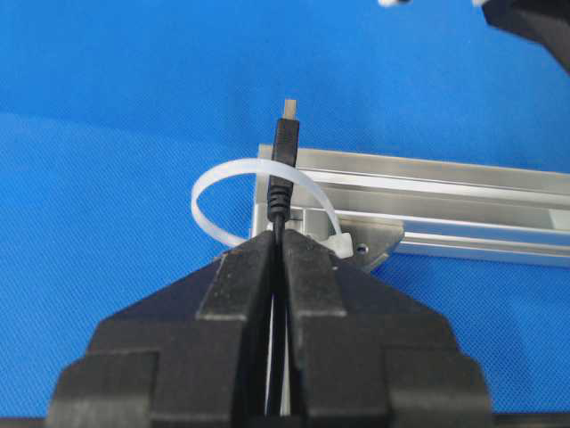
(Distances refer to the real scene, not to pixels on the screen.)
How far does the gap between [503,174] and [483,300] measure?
0.052m

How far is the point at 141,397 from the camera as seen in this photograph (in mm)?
77

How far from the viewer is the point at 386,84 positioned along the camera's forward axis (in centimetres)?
29.2

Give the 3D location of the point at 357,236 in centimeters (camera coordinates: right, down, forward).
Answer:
(2.9, 0.6, 21.8)

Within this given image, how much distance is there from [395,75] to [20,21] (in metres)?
0.189

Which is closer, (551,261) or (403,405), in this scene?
(403,405)

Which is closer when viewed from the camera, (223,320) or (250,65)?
(223,320)

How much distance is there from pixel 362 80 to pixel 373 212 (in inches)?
3.88

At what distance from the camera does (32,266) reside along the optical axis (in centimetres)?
22.1

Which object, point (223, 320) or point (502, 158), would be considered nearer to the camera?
point (223, 320)

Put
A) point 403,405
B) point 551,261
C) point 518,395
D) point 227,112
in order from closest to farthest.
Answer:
point 403,405 < point 518,395 < point 551,261 < point 227,112

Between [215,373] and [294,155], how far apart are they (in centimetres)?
9.3

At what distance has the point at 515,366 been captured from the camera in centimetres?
22.4

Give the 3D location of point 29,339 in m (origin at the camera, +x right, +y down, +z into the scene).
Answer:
(-0.090, 0.042, 0.207)

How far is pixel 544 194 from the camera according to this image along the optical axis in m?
0.229

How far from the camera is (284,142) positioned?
0.164 meters

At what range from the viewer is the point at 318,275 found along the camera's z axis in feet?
0.370

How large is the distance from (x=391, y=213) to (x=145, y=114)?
0.399 ft

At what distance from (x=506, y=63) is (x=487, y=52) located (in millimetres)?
12

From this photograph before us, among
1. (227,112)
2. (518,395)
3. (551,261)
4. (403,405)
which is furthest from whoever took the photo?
(227,112)

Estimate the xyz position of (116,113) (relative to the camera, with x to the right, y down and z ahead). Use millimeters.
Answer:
(-75, -49, 262)

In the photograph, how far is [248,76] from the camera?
11.16 inches

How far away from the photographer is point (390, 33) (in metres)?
0.311
